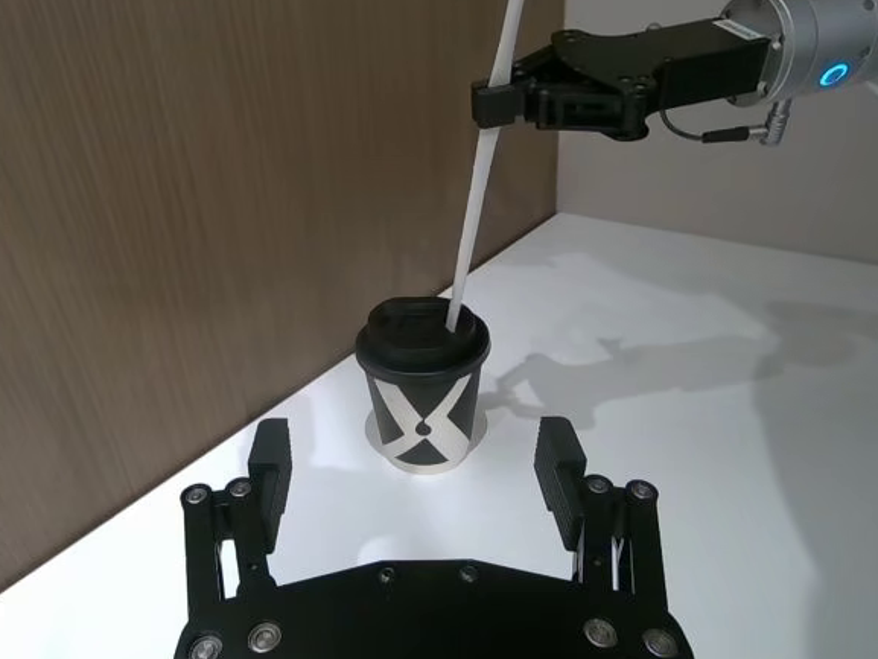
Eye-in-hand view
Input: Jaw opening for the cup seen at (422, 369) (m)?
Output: 0.072 m
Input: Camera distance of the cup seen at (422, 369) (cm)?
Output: 37.0 cm
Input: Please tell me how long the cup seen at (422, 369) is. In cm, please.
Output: 12.2 cm
